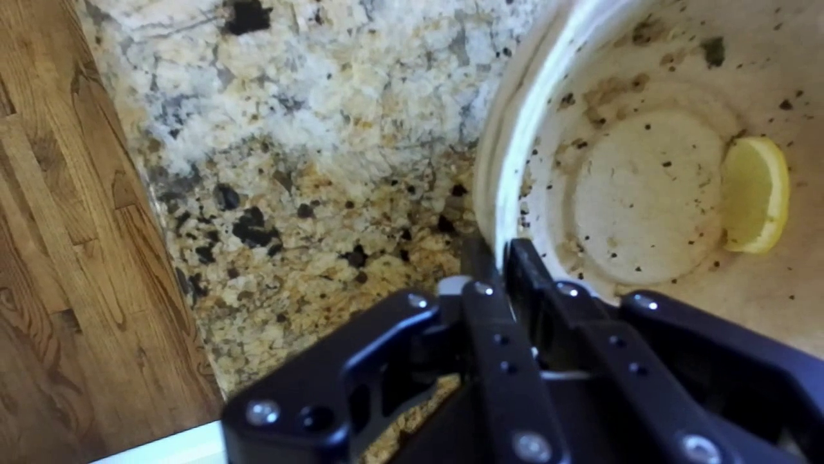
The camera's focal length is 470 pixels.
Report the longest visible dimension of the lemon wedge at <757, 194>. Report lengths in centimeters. 5.2 cm.
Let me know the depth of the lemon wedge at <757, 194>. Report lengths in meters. 0.209 m.
